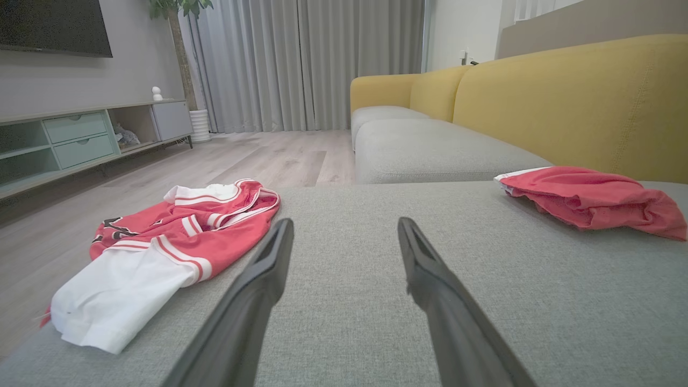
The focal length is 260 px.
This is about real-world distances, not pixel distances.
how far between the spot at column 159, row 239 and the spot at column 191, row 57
About 4.13 m
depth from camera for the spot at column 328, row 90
About 3.61 m
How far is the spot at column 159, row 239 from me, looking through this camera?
About 0.29 m
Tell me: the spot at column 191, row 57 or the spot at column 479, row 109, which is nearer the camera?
The spot at column 479, row 109
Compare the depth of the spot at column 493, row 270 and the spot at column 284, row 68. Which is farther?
The spot at column 284, row 68
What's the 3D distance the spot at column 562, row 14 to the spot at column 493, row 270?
About 1.58 m
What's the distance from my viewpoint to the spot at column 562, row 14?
About 1.16 m
